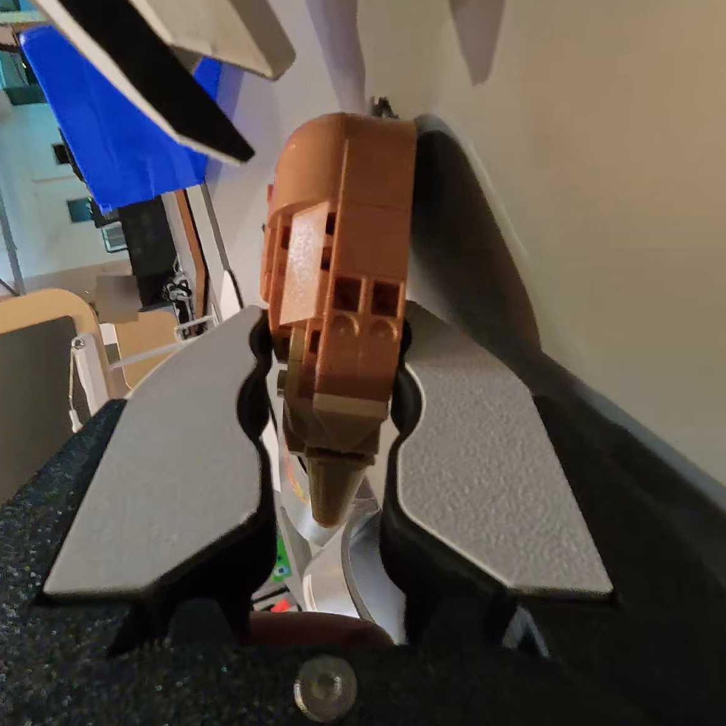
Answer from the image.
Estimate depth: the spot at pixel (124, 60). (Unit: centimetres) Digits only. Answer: 13.0
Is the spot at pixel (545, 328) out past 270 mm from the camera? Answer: No.
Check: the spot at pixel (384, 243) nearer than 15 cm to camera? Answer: Yes.
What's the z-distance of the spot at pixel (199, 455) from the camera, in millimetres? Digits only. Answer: 80
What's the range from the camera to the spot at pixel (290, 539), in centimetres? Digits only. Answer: 57.4
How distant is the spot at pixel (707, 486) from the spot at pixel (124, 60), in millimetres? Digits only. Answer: 163
